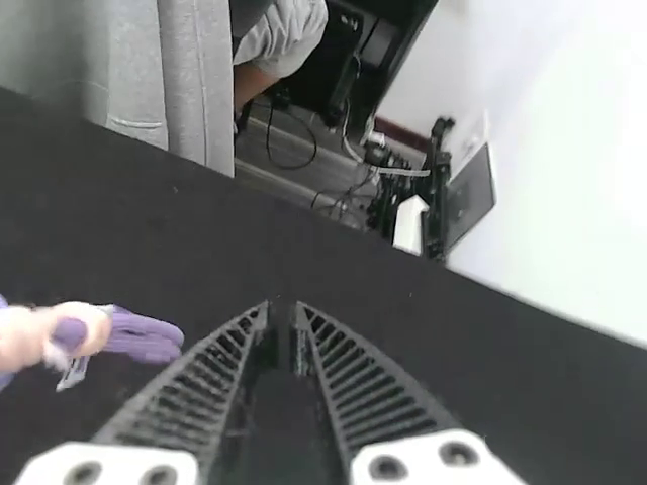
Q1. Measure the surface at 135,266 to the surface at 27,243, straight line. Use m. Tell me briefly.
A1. roughly 0.072 meters

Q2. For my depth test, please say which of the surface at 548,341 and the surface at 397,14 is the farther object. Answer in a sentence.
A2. The surface at 397,14, it's more distant.

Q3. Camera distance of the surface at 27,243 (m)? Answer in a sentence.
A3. The camera is 0.317 meters from the surface at 27,243.

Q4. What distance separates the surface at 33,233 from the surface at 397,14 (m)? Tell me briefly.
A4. Just about 1.317 meters.

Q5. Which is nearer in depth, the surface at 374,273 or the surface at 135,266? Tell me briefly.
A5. Should be the surface at 135,266.

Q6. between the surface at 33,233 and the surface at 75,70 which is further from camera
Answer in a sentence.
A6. The surface at 75,70, it's more distant.

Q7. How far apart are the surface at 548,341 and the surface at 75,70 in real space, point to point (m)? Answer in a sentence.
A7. I get 0.581 meters.

